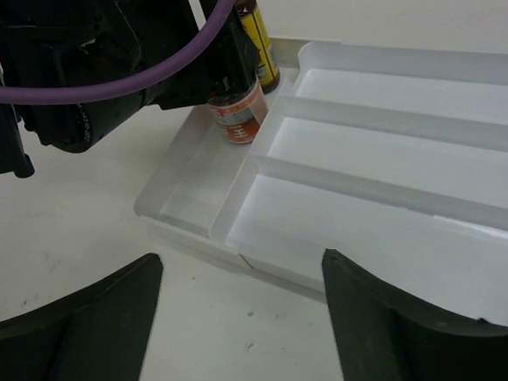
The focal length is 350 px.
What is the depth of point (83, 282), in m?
0.381
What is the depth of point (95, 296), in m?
0.094
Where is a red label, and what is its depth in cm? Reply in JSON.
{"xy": [238, 114], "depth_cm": 35.8}
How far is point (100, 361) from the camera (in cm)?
9.2
